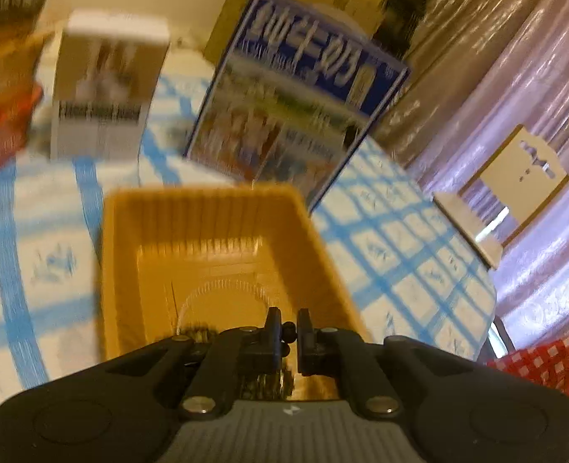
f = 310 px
Query: Camera-to-surface at (261, 220) range (inches)? No need to be exact. Write numbers in words.
Result: fourteen inches
Query: What's the distance from my viewpoint to the surface at (418, 133) (inches)? No need to be exact. Write numbers in words.
Result: sixty-six inches
Query: nearer the camera? the surface at (191, 115) or the surface at (332, 354)
Result: the surface at (332, 354)
Query: Would you say the surface at (447, 246) is behind the surface at (517, 281), depth-wise, from the camera's view? Yes or no?
Result: no
Query: camera to the surface at (476, 148) distance pls
Give it in inches. No need to be exact. Write numbers in words.
Result: fifty-five inches
Query: Taking depth into account, what's the distance between the surface at (517, 281) and the surface at (332, 354) (inches)? No need to be exact. Write numbers in words.
Result: sixty-nine inches
